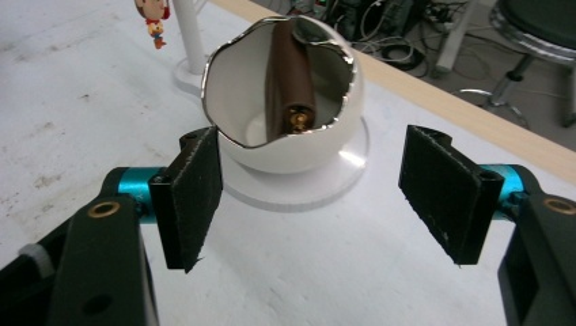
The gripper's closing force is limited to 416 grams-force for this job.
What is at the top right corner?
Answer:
It is a stool with a dark seat.
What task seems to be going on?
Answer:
The gripper seems to be reaching for the white wavy-rimmed container or the brown item inside it.
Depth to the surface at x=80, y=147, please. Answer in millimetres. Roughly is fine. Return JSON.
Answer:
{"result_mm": 296}
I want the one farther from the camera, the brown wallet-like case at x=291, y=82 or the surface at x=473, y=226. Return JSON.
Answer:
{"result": "brown wallet-like case at x=291, y=82"}
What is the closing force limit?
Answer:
416 grams-force
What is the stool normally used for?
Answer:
Sitting on
